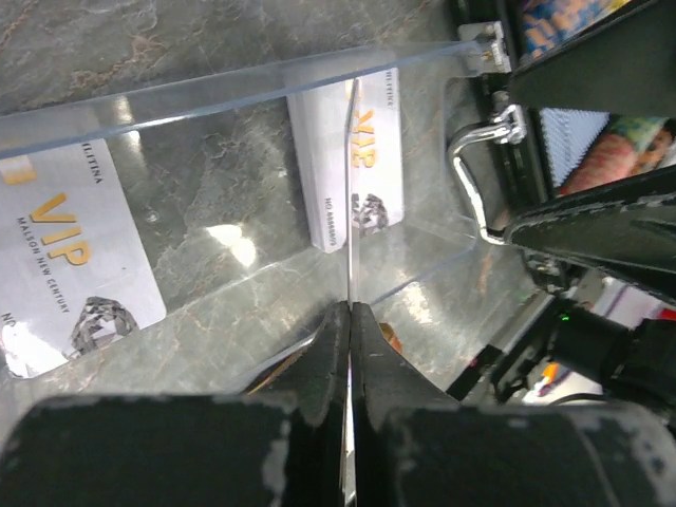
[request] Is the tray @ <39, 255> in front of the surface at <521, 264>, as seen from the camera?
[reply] Yes.
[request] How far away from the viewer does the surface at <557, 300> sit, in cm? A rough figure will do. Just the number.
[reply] 45
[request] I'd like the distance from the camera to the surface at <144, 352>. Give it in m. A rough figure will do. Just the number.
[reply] 0.20
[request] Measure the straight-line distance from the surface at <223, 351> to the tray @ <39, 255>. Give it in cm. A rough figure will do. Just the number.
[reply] 9
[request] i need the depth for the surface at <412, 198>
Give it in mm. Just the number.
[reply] 277
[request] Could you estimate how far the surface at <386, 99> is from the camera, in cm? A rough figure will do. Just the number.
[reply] 22
